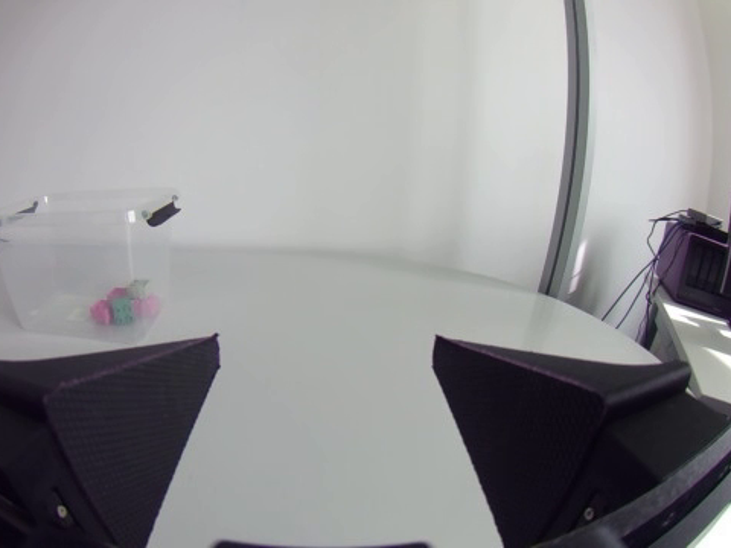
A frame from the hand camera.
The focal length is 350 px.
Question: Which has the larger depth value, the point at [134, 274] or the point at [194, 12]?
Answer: point at [194, 12]

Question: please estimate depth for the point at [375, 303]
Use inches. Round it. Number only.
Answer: 22

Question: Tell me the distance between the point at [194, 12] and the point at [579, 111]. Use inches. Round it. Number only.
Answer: 34

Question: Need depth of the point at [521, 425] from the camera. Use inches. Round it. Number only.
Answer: 3

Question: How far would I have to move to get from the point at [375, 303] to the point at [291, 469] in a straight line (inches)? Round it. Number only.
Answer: 14

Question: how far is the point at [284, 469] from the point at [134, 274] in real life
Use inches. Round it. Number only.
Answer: 11

